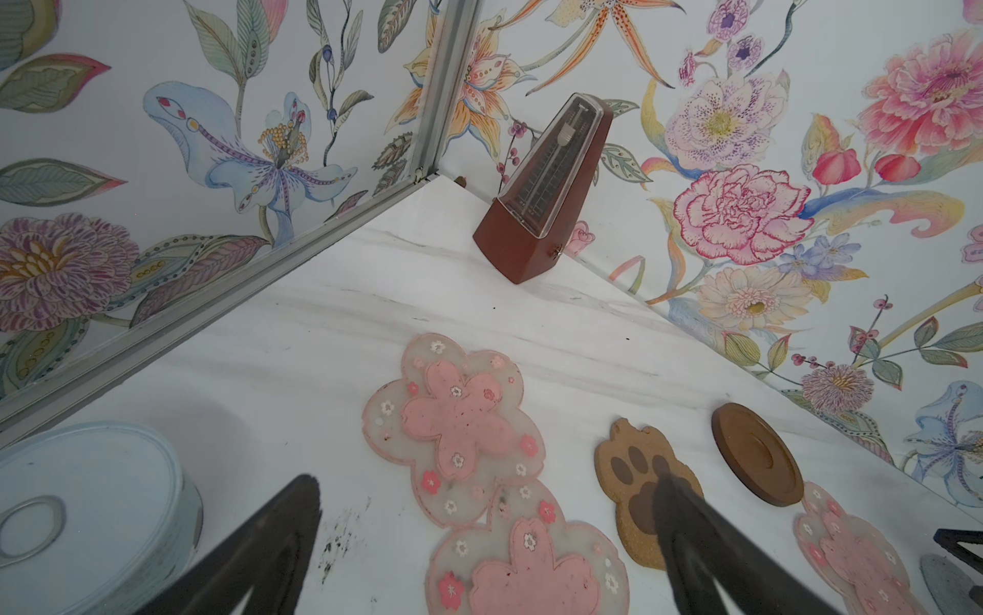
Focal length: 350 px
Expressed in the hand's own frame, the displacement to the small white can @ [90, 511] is 16.3 centimetres left, 5.0 centimetres down and 3.2 centimetres forward.
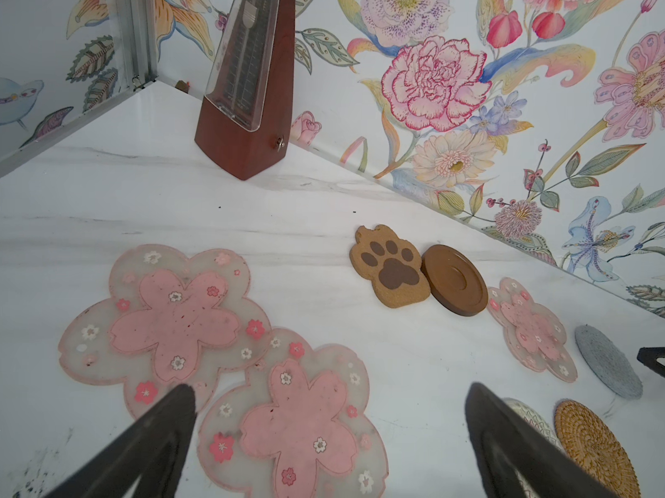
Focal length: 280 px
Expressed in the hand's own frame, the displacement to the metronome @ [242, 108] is 10.1 centimetres left, 7.1 centimetres up and 30.6 centimetres forward.
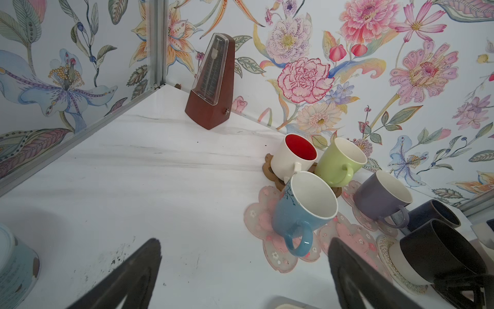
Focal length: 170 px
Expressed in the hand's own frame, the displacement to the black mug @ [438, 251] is 33.7 centimetres right, 19.3 centimetres down and 12.9 centimetres forward.
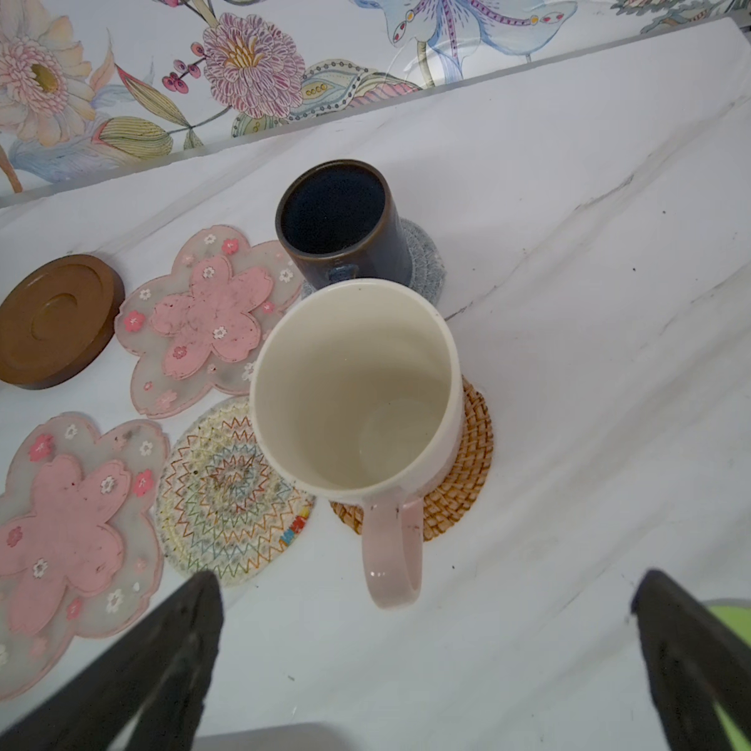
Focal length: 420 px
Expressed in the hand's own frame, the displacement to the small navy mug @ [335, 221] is 5.0 centimetres left, 4.0 centimetres up and 20.0 centimetres forward.
